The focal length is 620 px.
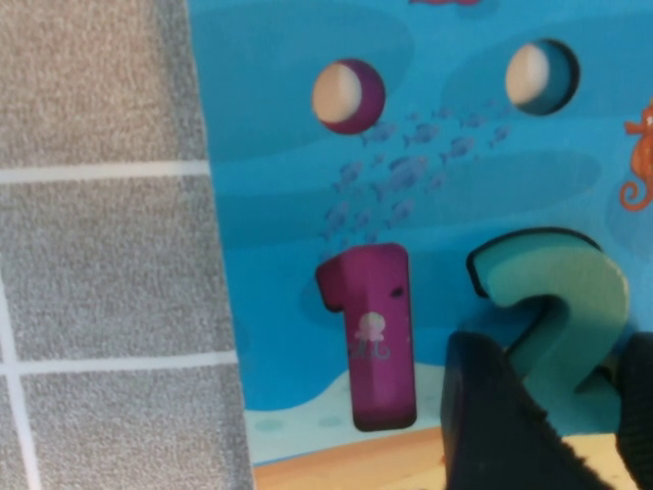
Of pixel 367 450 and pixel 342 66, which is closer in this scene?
pixel 342 66

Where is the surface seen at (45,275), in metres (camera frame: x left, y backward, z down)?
(0.058, -0.127, 0.005)

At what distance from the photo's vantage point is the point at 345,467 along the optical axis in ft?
0.428

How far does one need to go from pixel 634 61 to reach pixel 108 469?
0.135 m

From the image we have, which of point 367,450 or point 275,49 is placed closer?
point 275,49

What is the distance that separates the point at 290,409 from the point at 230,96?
63mm

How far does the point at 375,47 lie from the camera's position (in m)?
0.107

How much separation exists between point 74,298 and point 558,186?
98 millimetres

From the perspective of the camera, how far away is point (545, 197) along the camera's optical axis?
0.377 ft

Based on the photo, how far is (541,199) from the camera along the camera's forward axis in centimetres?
11.5

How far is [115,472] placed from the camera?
142 millimetres

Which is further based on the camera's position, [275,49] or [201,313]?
[201,313]

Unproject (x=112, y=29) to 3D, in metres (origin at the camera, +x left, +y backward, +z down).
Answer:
(0.040, -0.116, -0.041)

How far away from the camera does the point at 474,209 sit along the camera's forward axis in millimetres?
116

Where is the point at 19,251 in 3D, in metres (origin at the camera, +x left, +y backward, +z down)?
(0.062, -0.126, 0.000)

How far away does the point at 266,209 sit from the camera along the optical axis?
11.5cm

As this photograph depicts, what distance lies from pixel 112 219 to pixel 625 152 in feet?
0.321

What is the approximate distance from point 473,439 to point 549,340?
49 mm

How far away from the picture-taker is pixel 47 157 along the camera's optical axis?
12.1cm

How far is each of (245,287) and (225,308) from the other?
12 mm

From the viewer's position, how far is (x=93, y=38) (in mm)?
116
